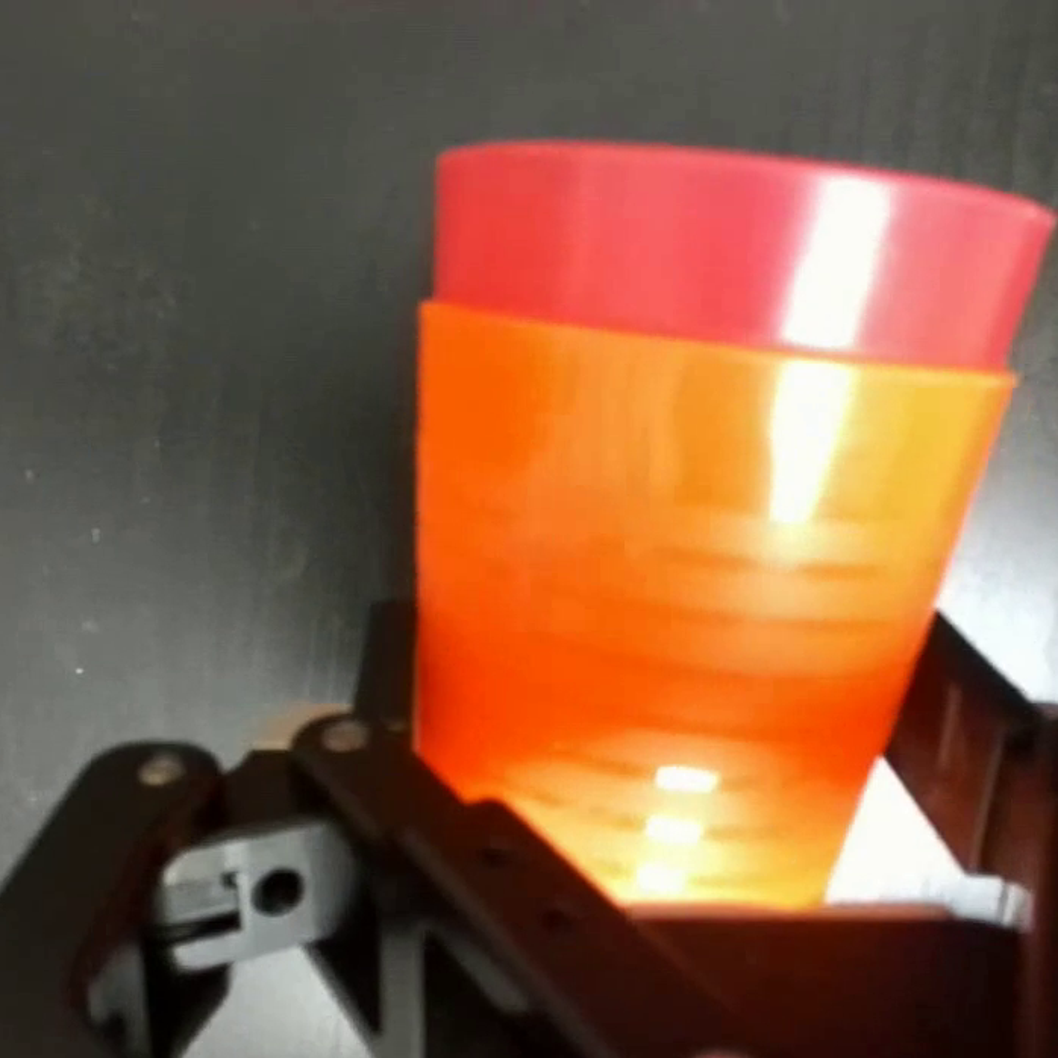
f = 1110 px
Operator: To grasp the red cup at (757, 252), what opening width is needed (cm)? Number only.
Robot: 1.8
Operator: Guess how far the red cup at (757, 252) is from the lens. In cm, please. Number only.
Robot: 10.9
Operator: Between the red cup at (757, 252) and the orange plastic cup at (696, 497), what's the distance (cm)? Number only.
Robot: 2.5
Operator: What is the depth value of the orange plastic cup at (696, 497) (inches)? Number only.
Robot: 4.6
